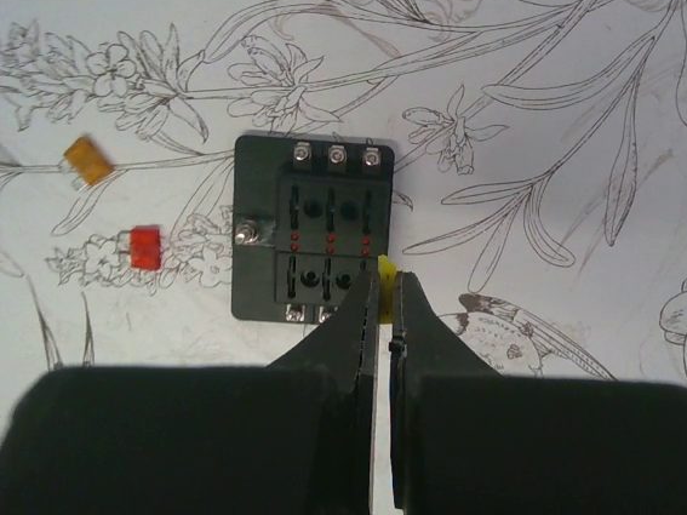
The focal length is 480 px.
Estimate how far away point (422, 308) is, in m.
0.11
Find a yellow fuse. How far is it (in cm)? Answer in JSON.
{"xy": [85, 158], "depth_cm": 21.0}
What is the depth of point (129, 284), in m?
0.22
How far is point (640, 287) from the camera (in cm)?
23.2
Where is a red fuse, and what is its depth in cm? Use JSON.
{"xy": [143, 251], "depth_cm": 21.7}
